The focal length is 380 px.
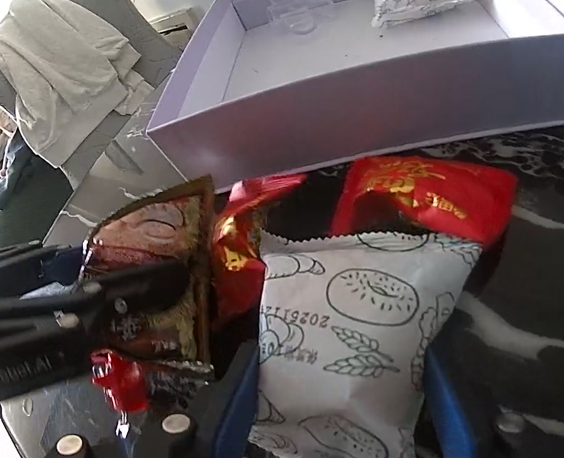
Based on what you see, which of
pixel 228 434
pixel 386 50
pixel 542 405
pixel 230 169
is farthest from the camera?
pixel 386 50

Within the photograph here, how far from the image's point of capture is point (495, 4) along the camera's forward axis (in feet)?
0.678

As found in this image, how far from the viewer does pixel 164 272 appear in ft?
0.523

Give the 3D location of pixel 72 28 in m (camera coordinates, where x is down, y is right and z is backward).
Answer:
(-0.470, -0.513, -0.701)

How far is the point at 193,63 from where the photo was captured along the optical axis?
24.3 centimetres

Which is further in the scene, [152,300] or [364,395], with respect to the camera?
[152,300]

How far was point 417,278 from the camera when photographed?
0.370 ft

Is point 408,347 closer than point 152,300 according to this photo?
Yes

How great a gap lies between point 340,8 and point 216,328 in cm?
29.2

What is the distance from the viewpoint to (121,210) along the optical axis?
177 millimetres

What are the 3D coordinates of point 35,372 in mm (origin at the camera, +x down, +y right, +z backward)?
(41, -78, -92)

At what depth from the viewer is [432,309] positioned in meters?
0.108

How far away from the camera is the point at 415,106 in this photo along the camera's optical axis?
6.43 inches

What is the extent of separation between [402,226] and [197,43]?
207mm

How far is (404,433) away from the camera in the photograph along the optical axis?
0.096m

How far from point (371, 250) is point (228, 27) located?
27.5cm

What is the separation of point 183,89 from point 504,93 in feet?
0.613

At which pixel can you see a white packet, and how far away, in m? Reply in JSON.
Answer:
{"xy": [364, 353], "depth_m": 0.101}
